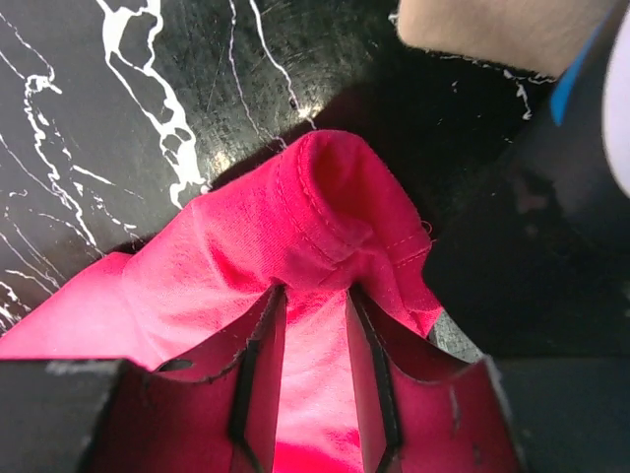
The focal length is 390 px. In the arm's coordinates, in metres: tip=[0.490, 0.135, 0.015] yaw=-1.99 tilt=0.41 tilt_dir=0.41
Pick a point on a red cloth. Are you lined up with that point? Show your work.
Red cloth: at (320, 221)
Going straight down, the gripper lands at: (314, 291)
Error right in the image ≈ 0.006 m
Error up in the image ≈ 0.040 m
Image right, in the arm's axes = (cos(yaw), sin(yaw)) = (cos(-1.99), sin(-1.99)) = (-0.407, -0.913)
Image up, in the arm's axes = (-sin(yaw), cos(yaw)) = (0.913, -0.407)
Move = error right * image right + error up * image up = 0.006 * (-0.407, -0.913) + 0.040 * (0.913, -0.407) = (0.034, -0.022) m
Target = tip + move = (0.490, 0.135) + (0.034, -0.022) = (0.524, 0.113) m
Length of the move = sqrt(0.034^2 + (-0.022)^2) = 0.040 m
Lined up (within 0.02 m)? 0.040 >= 0.02, so no
